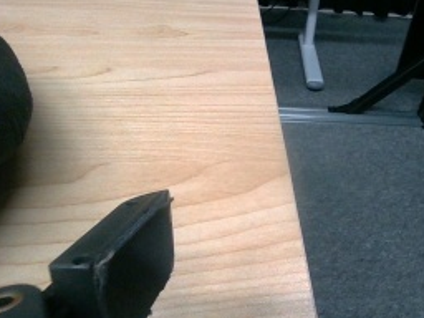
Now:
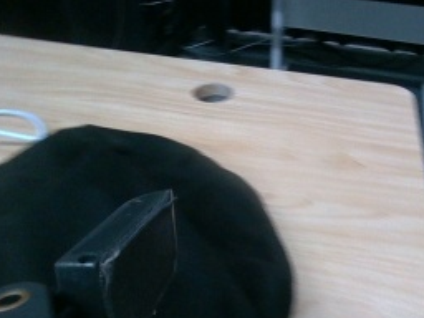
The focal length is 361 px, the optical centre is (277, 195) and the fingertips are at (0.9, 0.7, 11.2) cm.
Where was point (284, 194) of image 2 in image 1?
[74, 65]
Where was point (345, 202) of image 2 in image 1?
[158, 66]
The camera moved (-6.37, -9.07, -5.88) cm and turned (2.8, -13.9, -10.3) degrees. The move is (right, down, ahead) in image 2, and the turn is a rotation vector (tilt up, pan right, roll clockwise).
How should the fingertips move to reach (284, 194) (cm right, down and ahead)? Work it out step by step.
In image 1: (74, 65)
Lens distortion: small
Without the rotation = (74, 65) rotated by (-2.8, 13.9, 10.3) degrees = (200, 72)
Parallax in y = 72 - 194 = -122 px
Pixels from centre = 72 - 195 = -123 px
Depth = (focal length × move down - pixels from centre × move ahead) / parallax = (361 × (-9.07) - (-123) × (-5.88)) / (-122) = (-3274.27 - 723.24) / (-122) = -3997.51 / (-122) = 32.8 cm
Right of the camera = (x - centre x) × depth / focal length = (284 - 277) × 32.8 / 361 = 0.6 cm
Down from the camera = (y - centre y) × depth / focal length = (194 - 195) × 32.8 / 361 = -0.1 cm
Offset = (right, down, depth) - fingertips = (0.6, -0.1, 32.8) - (0.9, 0.7, 11.2) = (-0.3, -0.8, 21.6) cm
Between the fingers? no
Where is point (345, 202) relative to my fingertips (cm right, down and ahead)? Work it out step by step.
In image 1: (158, 66)
Lens distortion: small
Without the rotation = (158, 66) rotated by (-2.8, 13.9, 10.3) degrees = (272, 80)
Parallax in y = 80 - 202 = -122 px
Pixels from centre = 80 - 195 = -115 px
Depth = (focal length × move down - pixels from centre × move ahead) / parallax = (361 × (-9.07) - (-115) × (-5.88)) / (-122) = (-3274.27 - 676.2) / (-122) = -3950.47 / (-122) = 32.4 cm
Right of the camera = (x - centre x) × depth / focal length = (345 - 277) × 32.4 / 361 = 6.1 cm
Down from the camera = (y - centre y) × depth / focal length = (202 - 195) × 32.4 / 361 = 0.6 cm
Offset = (right, down, depth) - fingertips = (6.1, 0.6, 32.4) - (0.9, 0.7, 11.2) = (5.2, -0.1, 21.2) cm
Between the fingers? no
